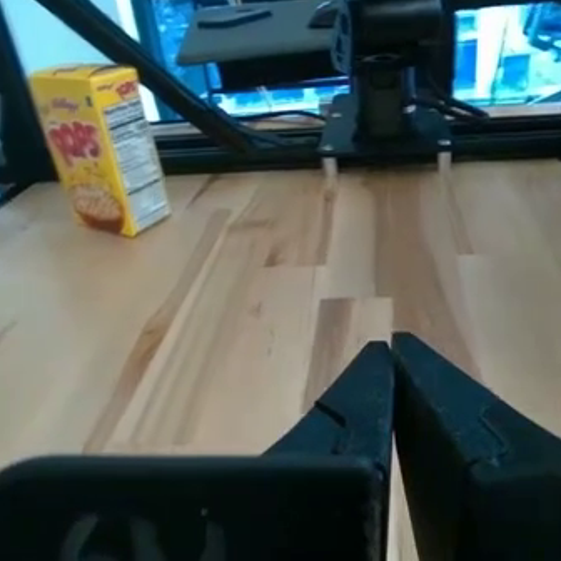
Operator: Which side of centre, right or left, is the only one the yellow cereal box located at 99,132 is present in?
Robot: left
Operator: Does the yellow cereal box located at 99,132 come after or before the image centre in a left-to-right scan?
Robot: before
